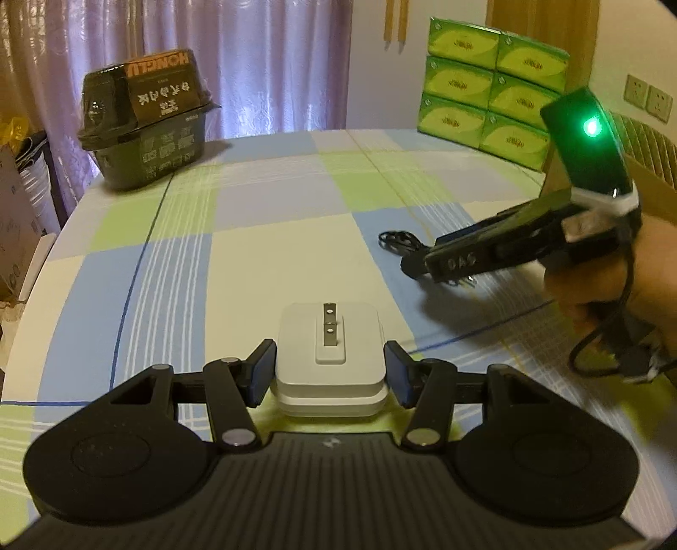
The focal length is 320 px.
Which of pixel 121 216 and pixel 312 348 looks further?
pixel 121 216

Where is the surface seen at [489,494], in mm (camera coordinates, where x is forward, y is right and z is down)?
(40, 28, 39)

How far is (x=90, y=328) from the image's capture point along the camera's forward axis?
7.81 inches

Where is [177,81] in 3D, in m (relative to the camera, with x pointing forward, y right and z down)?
(0.322, -0.202, -0.247)

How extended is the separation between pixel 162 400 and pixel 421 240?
0.911 feet

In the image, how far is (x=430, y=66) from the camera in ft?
1.59

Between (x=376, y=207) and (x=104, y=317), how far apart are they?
0.29 m

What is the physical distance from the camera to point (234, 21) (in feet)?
3.05

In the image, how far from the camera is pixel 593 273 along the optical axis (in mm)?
126

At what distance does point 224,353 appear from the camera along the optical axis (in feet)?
0.66

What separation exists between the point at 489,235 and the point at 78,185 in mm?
1594

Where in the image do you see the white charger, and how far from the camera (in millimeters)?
(331, 360), 142 millimeters

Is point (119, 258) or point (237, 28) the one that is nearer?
point (119, 258)

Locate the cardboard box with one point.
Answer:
[652,178]

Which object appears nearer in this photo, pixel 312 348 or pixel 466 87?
pixel 312 348

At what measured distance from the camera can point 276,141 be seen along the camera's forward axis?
48.7 centimetres

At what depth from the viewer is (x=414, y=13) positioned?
2.184 ft

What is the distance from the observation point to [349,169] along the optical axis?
418mm

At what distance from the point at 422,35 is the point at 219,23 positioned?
813mm
